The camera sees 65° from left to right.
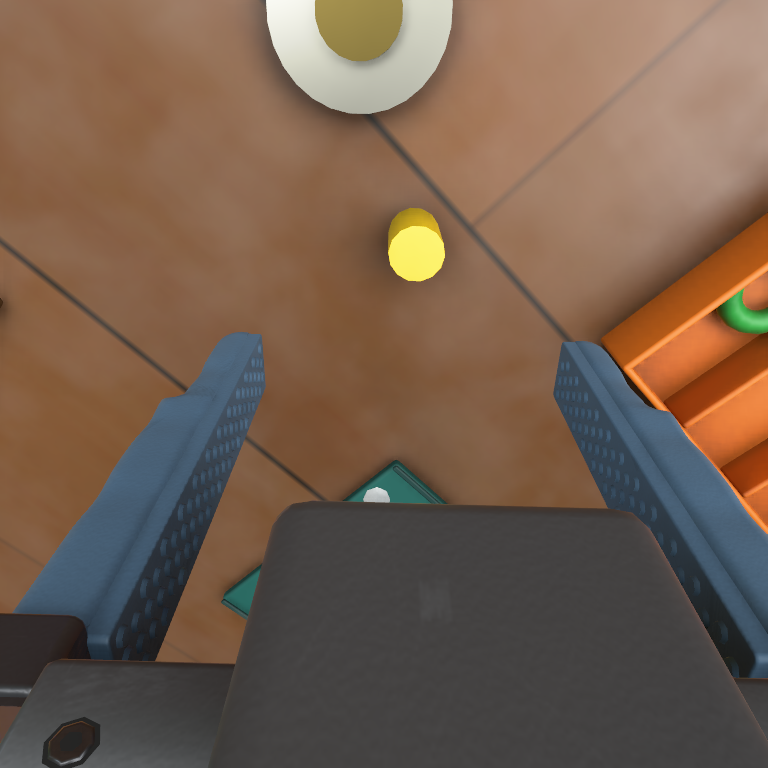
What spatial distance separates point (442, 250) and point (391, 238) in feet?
0.061

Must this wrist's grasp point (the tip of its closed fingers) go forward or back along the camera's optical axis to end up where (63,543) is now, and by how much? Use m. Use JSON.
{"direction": "back", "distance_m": 0.078}

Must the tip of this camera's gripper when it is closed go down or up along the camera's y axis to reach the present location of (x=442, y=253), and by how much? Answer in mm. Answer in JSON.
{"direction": "up", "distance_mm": 41}

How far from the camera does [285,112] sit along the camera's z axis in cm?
22.0

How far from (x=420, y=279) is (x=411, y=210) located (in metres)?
0.032

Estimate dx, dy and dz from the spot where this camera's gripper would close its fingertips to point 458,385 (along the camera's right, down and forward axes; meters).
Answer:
(0.026, 0.006, 0.103)

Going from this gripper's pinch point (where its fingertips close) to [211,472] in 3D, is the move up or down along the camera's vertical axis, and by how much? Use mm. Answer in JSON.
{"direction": "down", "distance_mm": 23}

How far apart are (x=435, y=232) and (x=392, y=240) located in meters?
0.015

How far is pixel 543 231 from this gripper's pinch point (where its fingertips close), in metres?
0.105

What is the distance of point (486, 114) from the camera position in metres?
0.220

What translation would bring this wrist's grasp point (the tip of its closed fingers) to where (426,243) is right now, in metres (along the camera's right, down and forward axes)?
(0.007, -0.044, 0.043)

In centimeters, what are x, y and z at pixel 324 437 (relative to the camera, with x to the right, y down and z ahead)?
(-2.8, 2.5, 28.5)

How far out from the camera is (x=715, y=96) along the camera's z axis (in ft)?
0.709

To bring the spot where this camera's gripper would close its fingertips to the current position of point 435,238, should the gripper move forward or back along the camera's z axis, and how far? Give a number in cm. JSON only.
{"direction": "forward", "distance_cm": 4.2}

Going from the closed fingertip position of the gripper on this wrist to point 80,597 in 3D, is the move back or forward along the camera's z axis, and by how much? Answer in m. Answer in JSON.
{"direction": "back", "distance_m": 0.088}

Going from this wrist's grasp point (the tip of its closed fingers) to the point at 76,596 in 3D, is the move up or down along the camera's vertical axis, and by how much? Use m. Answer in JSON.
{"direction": "down", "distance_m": 0.034}

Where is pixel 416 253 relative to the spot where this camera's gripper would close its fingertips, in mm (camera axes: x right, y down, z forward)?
(4, -41, 45)

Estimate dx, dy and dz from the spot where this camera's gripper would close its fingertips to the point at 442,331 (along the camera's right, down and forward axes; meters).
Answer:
(0.018, -0.017, 0.091)

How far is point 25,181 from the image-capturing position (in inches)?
9.14

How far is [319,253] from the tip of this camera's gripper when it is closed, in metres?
0.095
